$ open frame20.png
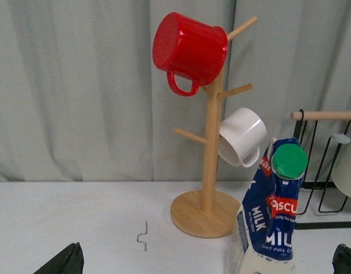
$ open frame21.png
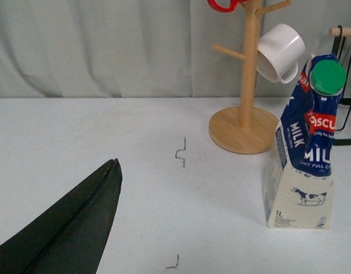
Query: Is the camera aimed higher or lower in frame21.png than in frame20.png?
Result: lower
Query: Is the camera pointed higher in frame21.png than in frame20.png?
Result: no
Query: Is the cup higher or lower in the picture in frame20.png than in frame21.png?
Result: lower
